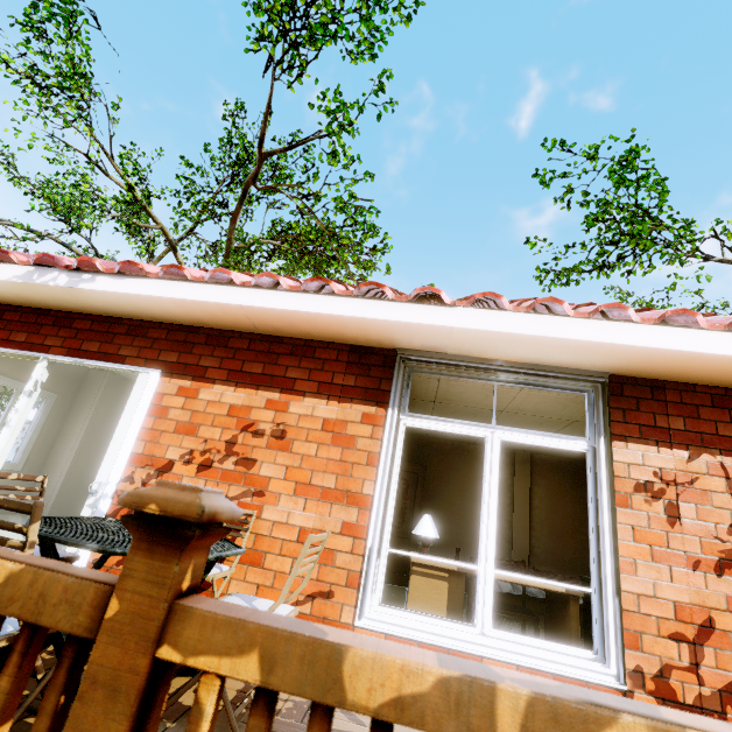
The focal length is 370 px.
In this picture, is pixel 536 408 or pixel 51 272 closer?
pixel 51 272

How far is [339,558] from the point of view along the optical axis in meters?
3.20

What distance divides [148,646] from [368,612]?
299 centimetres

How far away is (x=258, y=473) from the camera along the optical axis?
3.55 metres

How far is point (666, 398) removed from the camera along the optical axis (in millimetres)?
3408

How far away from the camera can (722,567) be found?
114 inches

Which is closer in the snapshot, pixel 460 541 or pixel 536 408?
pixel 536 408

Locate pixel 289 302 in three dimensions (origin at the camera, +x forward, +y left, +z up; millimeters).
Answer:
(3485, 714, 592)

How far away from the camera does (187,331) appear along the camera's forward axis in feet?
13.9

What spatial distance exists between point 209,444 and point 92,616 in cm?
338

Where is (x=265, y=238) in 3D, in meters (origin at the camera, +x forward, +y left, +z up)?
(16.92, 4.57, 5.78)

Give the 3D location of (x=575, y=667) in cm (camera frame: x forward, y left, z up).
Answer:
(276, -155, -223)

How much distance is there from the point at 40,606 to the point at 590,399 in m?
3.94

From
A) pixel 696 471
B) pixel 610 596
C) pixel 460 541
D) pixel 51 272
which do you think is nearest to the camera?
pixel 610 596

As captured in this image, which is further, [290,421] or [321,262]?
[321,262]

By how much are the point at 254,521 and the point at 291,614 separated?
1.34 m

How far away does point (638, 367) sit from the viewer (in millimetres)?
3323

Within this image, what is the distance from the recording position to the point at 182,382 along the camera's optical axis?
13.1 feet

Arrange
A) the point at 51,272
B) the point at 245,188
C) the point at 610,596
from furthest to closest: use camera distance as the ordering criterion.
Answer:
the point at 245,188, the point at 51,272, the point at 610,596

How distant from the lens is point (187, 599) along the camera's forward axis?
1.89 feet

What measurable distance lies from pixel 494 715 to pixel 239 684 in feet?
8.39

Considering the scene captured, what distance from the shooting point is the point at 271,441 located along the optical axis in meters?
3.65

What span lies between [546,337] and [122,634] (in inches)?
127
